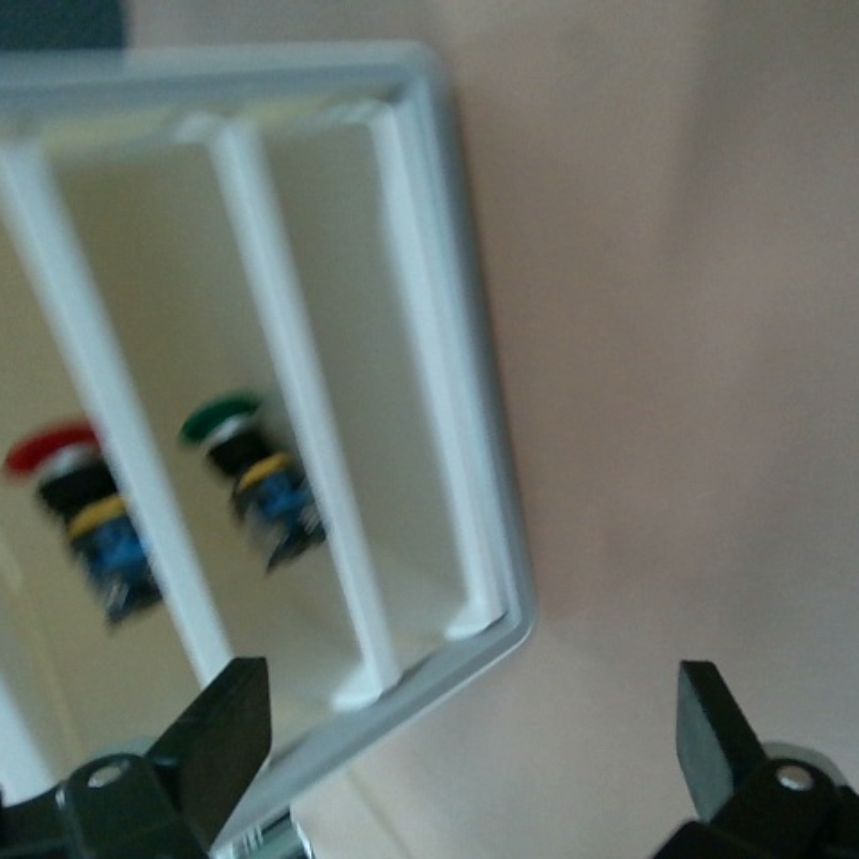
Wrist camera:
Need depth of the red-capped button at <93, 500> from the camera.
Answer:
Close to 27.6 cm.
Relative to the TCP, is the red-capped button at <93, 500> off to the right?
Answer:
No
If I want the jaws centered on the red-capped button at <93, 500> vertically in the wrist view, how far up or down do I go?
Answer:
It's 2.7 cm up.
